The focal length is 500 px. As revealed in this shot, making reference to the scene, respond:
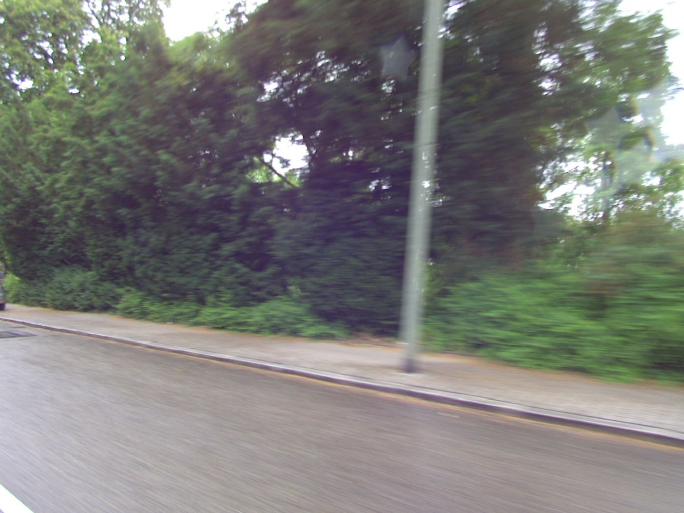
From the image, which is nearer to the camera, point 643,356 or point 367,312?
point 643,356

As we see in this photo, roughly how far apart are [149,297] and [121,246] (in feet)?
5.50

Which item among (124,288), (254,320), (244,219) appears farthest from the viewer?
(124,288)

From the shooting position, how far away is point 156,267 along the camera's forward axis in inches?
537

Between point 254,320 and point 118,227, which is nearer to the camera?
point 254,320

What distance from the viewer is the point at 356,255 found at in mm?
9644

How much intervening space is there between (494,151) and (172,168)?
7.08 m

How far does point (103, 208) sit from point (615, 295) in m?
12.6

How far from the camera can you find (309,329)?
10.1 meters

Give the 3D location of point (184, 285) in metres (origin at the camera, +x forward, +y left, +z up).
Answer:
(13.02, 4.15, -0.75)

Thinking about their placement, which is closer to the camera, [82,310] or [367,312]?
[367,312]

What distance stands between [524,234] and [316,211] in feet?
12.9

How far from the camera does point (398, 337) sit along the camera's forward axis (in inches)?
374

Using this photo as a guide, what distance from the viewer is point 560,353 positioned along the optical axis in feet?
24.3

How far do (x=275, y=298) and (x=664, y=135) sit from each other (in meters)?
11.4

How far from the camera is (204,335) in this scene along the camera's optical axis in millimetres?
11350

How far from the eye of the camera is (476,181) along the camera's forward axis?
28.8ft

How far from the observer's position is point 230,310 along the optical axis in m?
12.0

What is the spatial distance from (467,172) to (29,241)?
1777 cm

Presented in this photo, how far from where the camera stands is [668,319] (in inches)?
251

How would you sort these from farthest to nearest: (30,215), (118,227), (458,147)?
(30,215) > (118,227) > (458,147)

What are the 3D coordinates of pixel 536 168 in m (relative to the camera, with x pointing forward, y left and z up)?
(8.46, -3.19, 1.40)

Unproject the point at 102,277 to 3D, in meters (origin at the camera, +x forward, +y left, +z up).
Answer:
(16.59, 8.10, -0.69)
